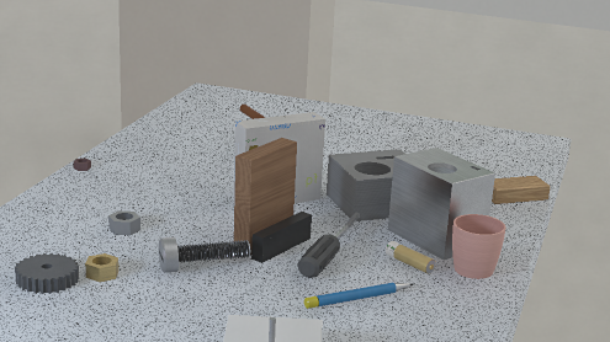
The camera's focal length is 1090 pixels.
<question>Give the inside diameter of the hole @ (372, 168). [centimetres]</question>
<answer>3.7cm</answer>
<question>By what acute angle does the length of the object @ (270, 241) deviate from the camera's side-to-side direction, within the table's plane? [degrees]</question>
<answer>53 degrees</answer>
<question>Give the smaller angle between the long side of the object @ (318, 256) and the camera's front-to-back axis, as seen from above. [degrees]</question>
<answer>20 degrees</answer>
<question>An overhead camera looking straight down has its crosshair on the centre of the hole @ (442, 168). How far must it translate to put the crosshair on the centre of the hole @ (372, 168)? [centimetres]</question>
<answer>9.6cm</answer>
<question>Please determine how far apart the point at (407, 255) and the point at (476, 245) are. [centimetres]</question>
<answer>6.6cm</answer>
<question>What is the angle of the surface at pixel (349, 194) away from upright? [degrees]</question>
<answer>0 degrees</answer>
